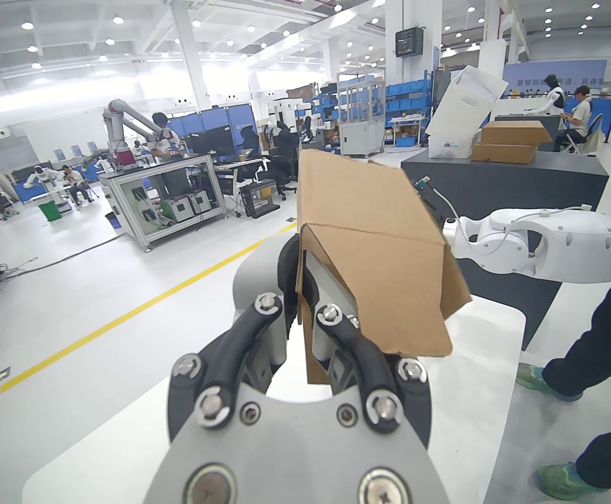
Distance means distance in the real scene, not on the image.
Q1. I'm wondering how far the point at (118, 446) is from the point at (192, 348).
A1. roughly 109.4 cm

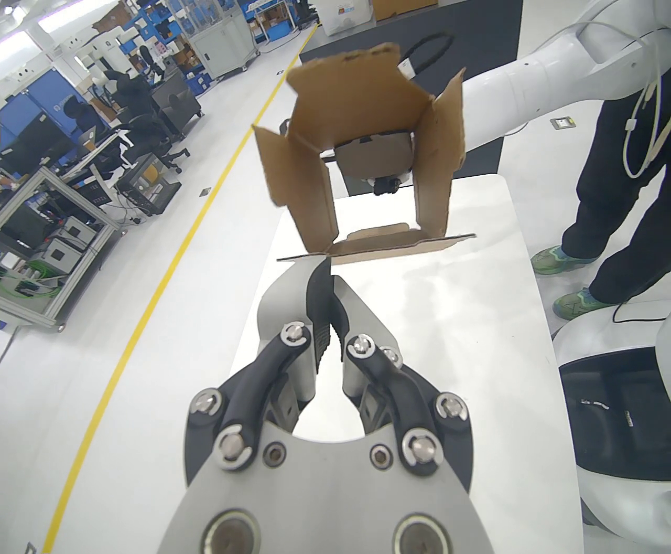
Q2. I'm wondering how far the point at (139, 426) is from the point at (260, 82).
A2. roughly 463.0 cm

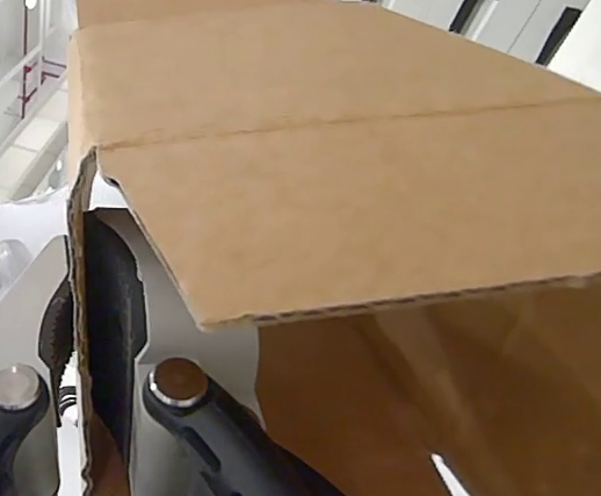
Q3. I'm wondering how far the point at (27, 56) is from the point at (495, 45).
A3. roughly 707.1 cm

